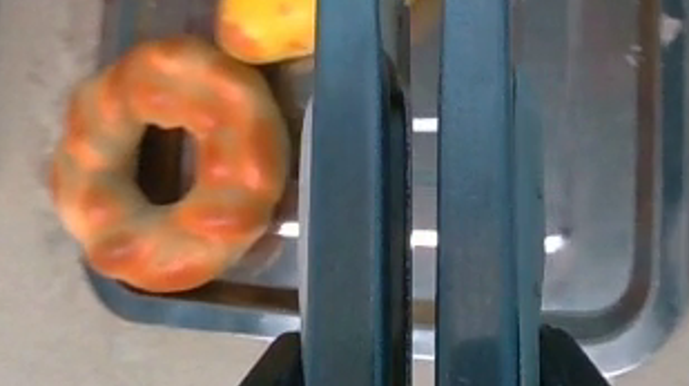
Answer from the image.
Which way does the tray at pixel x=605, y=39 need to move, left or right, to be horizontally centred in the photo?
Left

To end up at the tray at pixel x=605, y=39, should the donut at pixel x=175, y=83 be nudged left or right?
Right

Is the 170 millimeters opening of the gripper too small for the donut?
Nope

